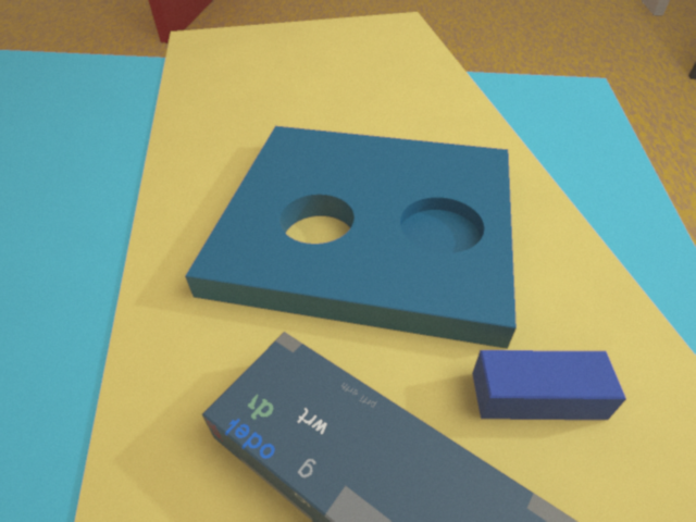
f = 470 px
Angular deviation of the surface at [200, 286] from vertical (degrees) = 0
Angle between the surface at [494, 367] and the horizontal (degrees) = 0
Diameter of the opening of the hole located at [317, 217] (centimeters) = 4.8
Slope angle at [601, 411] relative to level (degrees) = 90
